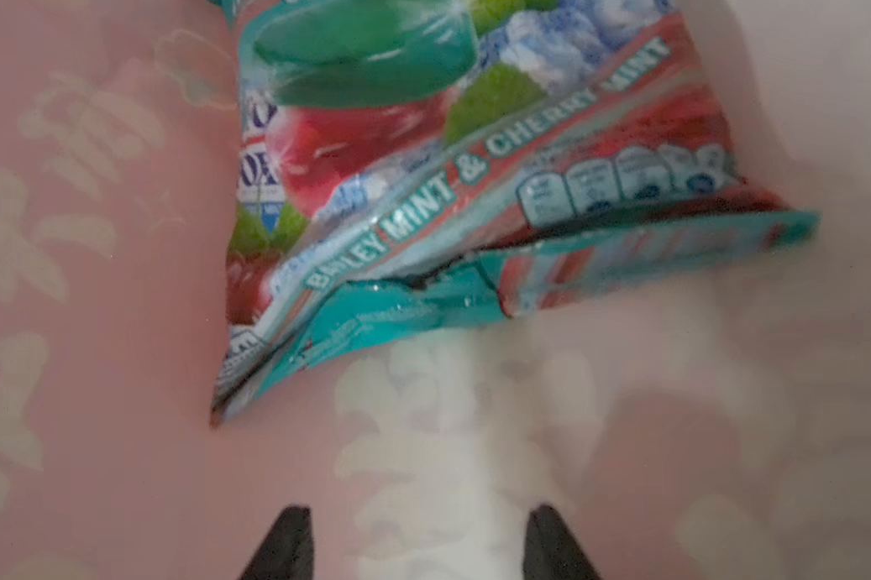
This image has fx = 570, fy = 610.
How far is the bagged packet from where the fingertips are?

Measured at the fingertips, my distance to the bagged packet is 7 centimetres.

